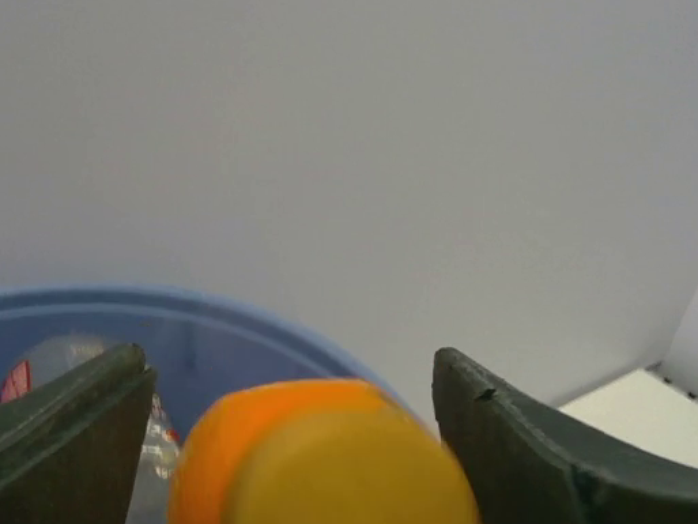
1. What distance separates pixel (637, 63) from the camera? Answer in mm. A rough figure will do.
435
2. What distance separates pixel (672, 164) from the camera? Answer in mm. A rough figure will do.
532
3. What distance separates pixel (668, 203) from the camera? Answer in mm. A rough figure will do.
562
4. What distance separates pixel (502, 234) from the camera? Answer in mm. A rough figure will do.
438
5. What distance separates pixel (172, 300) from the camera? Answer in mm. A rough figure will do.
233
